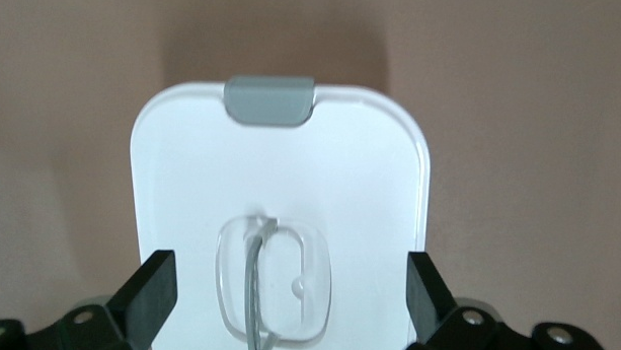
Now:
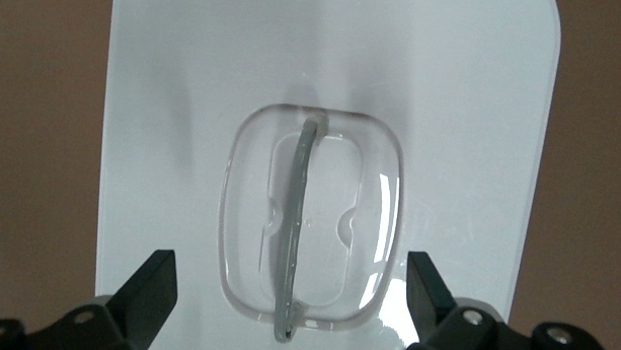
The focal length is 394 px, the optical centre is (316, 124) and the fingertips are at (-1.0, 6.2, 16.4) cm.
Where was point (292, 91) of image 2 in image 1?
[248, 207]
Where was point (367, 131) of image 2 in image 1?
[303, 228]
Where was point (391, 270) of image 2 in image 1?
[330, 312]
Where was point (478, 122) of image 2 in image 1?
[374, 220]
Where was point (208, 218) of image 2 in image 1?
[209, 283]
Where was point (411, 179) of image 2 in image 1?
[334, 256]
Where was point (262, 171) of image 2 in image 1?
[239, 255]
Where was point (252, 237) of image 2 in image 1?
[239, 293]
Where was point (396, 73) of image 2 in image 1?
[315, 192]
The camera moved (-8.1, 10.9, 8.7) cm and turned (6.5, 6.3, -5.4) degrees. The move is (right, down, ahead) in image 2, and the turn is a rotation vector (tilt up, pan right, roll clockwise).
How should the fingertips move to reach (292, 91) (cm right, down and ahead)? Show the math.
Same point in image 1: (248, 207)
Lens distortion: small
With the camera's turn undone = (248, 207) rotated by (-6.5, -6.3, 5.4) degrees = (189, 249)
Shift in y = 249 - 91 = 158 px
Pixels from centre = 249 - 124 = 125 px
Depth = (focal length * move down - pixels from centre * move ahead) / shift = (394 * 10.9 - 125 * 8.7) / 158 = (4294.6 - 1087.5) / 158 = 3207.1 / 158 = 20.3 cm
Right of the camera = (x - centre x) * depth / focal length = (292 - 316) * 20.3 / 394 = -1.2 cm
Down from the camera = (y - centre y) * depth / focal length = (91 - 124) * 20.3 / 394 = -1.7 cm
Offset = (right, down, depth) - fingertips = (-1.2, -1.7, 20.3) - (-1.0, 6.2, 16.4) = (-0.2, -7.9, 3.9) cm
Between the fingers? no
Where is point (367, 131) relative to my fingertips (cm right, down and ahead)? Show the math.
Same point in image 1: (303, 228)
Lens distortion: small
With the camera's turn undone = (303, 228) rotated by (-6.5, -6.3, 5.4) degrees = (246, 275)
Shift in y = 275 - 131 = 144 px
Pixels from centre = 275 - 124 = 151 px
Depth = (focal length * move down - pixels from centre * move ahead) / shift = (394 * 10.9 - 151 * 8.7) / 144 = (4294.6 - 1313.7) / 144 = 2980.9 / 144 = 20.7 cm
Right of the camera = (x - centre x) * depth / focal length = (367 - 316) * 20.7 / 394 = 2.7 cm
Down from the camera = (y - centre y) * depth / focal length = (131 - 124) * 20.7 / 394 = 0.4 cm
Offset = (right, down, depth) - fingertips = (2.7, 0.4, 20.7) - (-1.0, 6.2, 16.4) = (3.7, -5.8, 4.3) cm
Between the fingers? no
